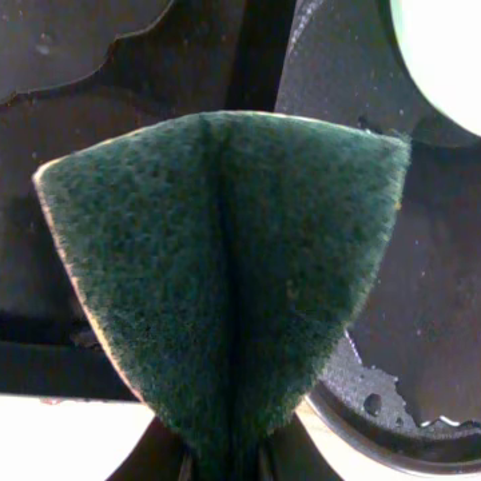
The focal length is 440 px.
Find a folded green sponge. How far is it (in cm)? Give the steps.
Pixel: (221, 267)
Endpoints: (204, 113), (304, 395)
Size in the image = √((304 - 204)² + (395 - 113)²) = 299 px
Actual size ≈ 5.3 cm
Depth = focal length · actual size / size in the image = 440 · 5.3 / 299 = 7.8 cm
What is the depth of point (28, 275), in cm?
18.6
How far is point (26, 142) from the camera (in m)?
0.18
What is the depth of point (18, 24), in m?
0.18
